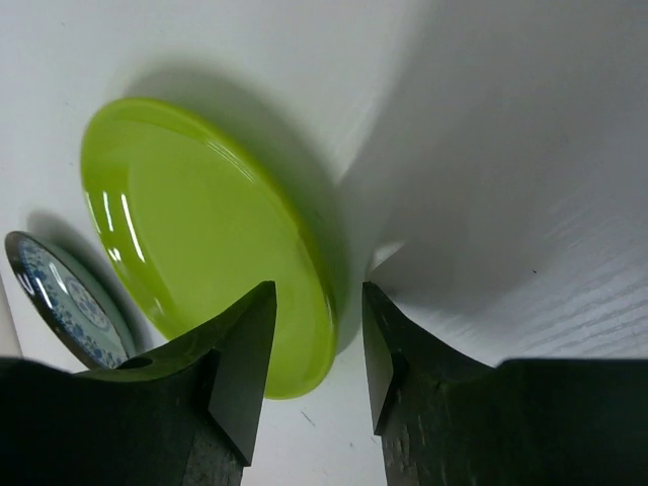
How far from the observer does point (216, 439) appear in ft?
0.258

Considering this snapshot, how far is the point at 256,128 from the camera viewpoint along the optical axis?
0.141 meters

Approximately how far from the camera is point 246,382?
10.3 cm

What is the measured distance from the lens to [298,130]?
0.132 meters

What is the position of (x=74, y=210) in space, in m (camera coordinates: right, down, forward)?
(-0.169, -0.020, 0.257)

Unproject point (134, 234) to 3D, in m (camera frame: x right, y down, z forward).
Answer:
(-0.109, -0.003, 0.217)

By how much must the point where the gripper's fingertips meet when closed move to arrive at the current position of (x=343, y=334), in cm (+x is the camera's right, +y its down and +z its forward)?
(1.0, 2.2, 2.3)

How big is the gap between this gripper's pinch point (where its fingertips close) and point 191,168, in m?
0.073

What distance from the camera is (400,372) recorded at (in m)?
0.069

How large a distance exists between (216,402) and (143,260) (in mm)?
173

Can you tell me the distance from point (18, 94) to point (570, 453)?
0.292m

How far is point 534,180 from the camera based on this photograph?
102 mm

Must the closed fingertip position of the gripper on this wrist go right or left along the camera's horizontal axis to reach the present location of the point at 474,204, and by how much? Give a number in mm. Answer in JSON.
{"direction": "right", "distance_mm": 46}

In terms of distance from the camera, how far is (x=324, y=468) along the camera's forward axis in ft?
0.805

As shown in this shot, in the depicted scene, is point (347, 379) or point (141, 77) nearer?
point (141, 77)

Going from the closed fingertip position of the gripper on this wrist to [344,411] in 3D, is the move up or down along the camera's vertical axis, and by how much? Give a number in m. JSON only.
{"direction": "down", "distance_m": 0.068}

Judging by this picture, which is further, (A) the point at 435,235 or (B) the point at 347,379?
(B) the point at 347,379

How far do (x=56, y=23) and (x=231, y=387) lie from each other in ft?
0.606

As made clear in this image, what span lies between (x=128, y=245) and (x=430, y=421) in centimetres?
21.4

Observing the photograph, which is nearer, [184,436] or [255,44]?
[184,436]

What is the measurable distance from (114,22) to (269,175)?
0.090m

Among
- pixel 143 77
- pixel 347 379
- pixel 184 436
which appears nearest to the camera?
pixel 184 436

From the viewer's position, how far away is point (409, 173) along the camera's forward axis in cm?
11.9

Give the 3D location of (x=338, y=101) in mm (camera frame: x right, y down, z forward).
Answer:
(2, -42, 120)

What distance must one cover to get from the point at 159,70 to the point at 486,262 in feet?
0.459

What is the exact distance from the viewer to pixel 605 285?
4.12 inches

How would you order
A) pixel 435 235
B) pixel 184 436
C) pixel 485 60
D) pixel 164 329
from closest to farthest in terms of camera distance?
pixel 184 436
pixel 485 60
pixel 435 235
pixel 164 329
